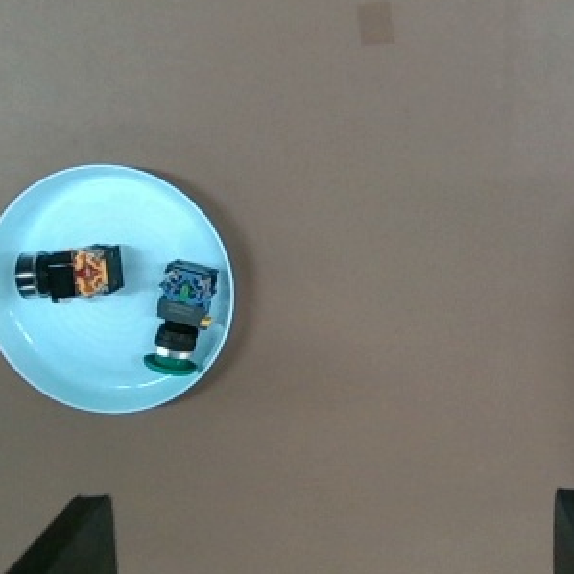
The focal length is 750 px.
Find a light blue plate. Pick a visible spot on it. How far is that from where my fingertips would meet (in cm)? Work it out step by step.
Where the fingertips would meet: pixel (339, 506), depth ≈ 16.4 cm
Light blue plate: pixel (79, 350), depth ≈ 56.5 cm
Ahead = object depth − fingertip depth = 56.5 − 16.4 = 40.1 cm
Right of the fingertips ≈ -22.3 cm
Down from the fingertips ≈ 3.3 cm
Straight-line distance = √(ahead² + right² + down²) = √(40.1² + (-22.3)² + 3.3²) = 46.0 cm
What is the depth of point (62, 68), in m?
0.54
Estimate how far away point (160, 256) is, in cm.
55.4
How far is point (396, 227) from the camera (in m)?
0.55
